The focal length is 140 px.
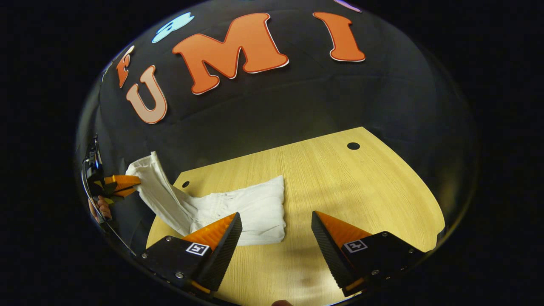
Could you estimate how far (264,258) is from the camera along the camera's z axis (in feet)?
0.822

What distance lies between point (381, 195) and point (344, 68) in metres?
0.504

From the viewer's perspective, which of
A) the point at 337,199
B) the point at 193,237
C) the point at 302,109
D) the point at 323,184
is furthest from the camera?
the point at 302,109

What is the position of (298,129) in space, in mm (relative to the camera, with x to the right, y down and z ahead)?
(112, -133, 587)

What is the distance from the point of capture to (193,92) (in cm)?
40.4

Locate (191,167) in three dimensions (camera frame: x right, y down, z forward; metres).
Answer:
(-0.502, 0.076, 0.729)

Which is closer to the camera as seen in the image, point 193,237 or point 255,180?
point 193,237

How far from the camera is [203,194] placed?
545 mm

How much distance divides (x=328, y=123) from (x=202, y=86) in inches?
21.77

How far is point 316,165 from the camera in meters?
0.484

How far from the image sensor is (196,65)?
0.318m

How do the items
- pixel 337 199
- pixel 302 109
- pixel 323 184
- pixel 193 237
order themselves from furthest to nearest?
1. pixel 302 109
2. pixel 323 184
3. pixel 337 199
4. pixel 193 237

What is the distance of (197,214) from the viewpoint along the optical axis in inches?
16.03

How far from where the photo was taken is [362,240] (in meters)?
0.064

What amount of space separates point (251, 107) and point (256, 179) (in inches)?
12.54

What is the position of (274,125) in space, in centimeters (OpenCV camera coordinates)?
(0.8, -14.9, 56.3)

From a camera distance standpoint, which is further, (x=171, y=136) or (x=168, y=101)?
(x=171, y=136)

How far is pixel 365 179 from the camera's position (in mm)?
349

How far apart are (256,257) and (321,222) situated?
0.278m

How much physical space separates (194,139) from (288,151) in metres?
0.459

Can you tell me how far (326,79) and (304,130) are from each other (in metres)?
0.272

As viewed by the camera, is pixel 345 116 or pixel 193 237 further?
pixel 345 116

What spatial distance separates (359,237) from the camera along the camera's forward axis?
73mm
